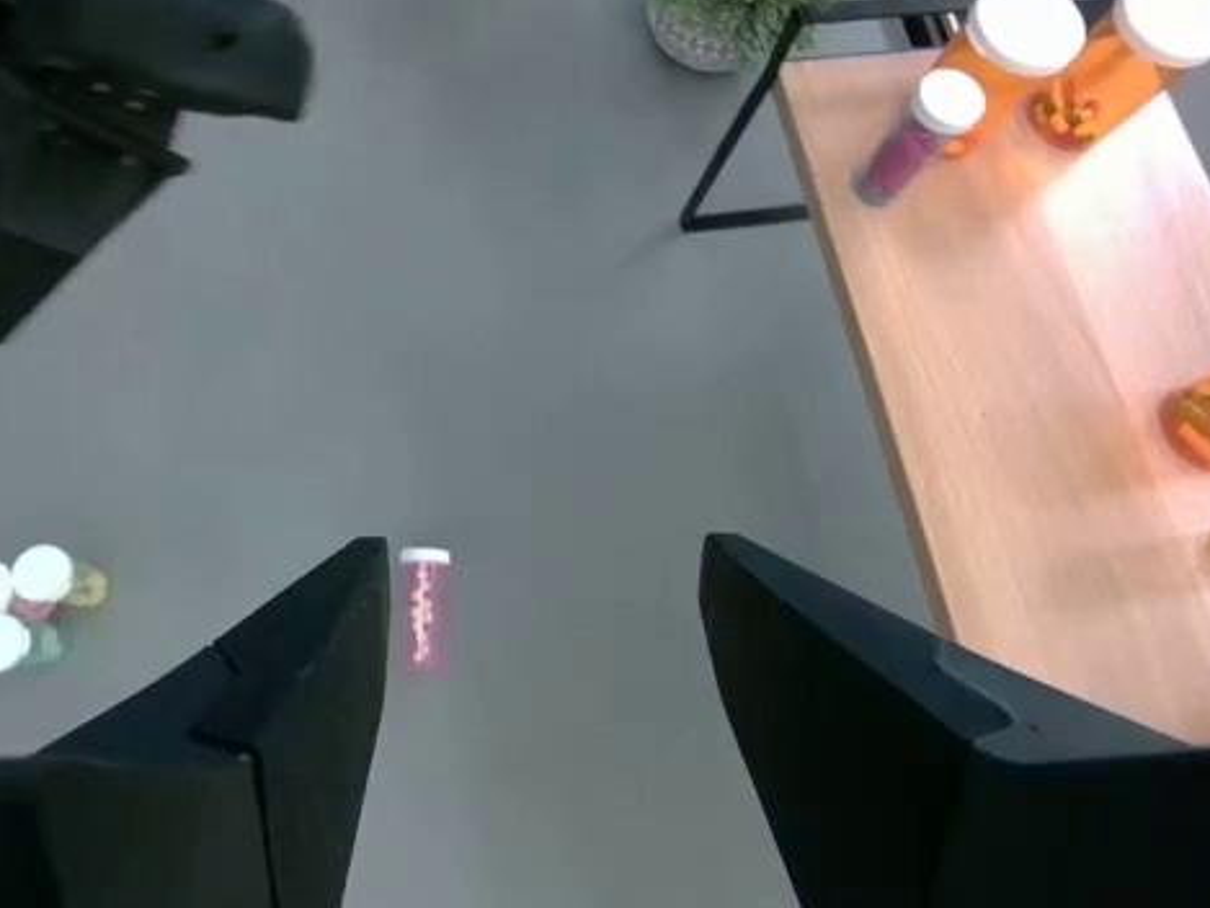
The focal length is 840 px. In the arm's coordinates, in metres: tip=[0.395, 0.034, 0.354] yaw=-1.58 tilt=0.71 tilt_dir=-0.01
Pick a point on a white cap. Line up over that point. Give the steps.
White cap: pixel (1175, 19)
Where the gripper would land: (497, 707)
Error right in the picture: about 0.271 m
Error up in the picture: about 0.260 m
Picture right, in the arm's axes = (cos(yaw), sin(yaw)) = (cos(-1.58), sin(-1.58)) = (-0.009, -1.000)
Picture up, in the arm's axes = (-sin(yaw), cos(yaw)) = (1.000, -0.009)
Move = error right * picture right + error up * picture up = 0.271 * (-0.009, -1.000) + 0.260 * (1.000, -0.009) = (0.258, -0.273) m
Goal = tip + move = (0.395, 0.034) + (0.258, -0.273) = (0.653, -0.239) m
Distance to move = sqrt(0.258^2 + (-0.273)^2) = 0.376 m
Lined up already (within 0.02 m)? 0.376 >= 0.02, so no
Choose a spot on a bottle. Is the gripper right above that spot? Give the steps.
Bottle: pixel (945, 107)
Where the gripper would land: (497, 707)
Error right in the picture: about 0.176 m
Error up in the picture: about 0.223 m
Picture right, in the arm's axes = (cos(yaw), sin(yaw)) = (cos(-1.58), sin(-1.58)) = (-0.009, -1.000)
Picture up, in the arm's axes = (-sin(yaw), cos(yaw)) = (1.000, -0.009)
Move = error right * picture right + error up * picture up = 0.176 * (-0.009, -1.000) + 0.223 * (1.000, -0.009) = (0.221, -0.178) m
Goal = tip + move = (0.395, 0.034) + (0.221, -0.178) = (0.616, -0.144) m
Distance to move = sqrt(0.221^2 + (-0.178)^2) = 0.284 m
Lined up (within 0.02 m)? 0.284 >= 0.02, so no
